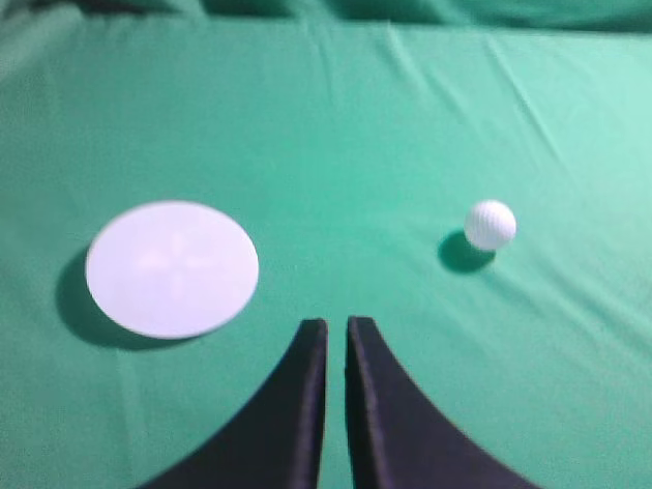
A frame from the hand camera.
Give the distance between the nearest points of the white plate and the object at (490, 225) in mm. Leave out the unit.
166
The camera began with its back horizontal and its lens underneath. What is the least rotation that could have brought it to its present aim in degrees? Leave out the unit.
41
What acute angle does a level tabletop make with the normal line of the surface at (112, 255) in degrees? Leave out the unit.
82
